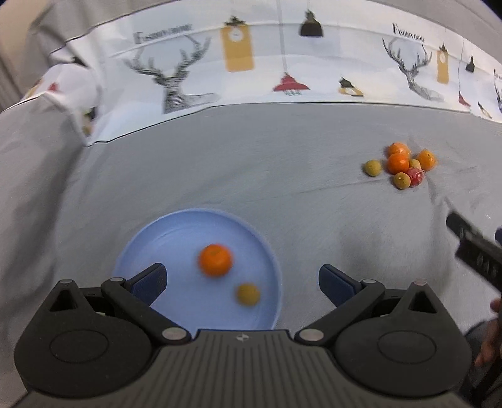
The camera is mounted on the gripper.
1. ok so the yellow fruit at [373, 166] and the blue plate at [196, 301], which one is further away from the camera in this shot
the yellow fruit
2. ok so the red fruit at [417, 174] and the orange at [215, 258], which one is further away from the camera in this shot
the red fruit
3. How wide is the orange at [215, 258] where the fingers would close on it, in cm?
3.9 cm
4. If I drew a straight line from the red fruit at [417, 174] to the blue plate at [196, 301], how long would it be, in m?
0.375 m
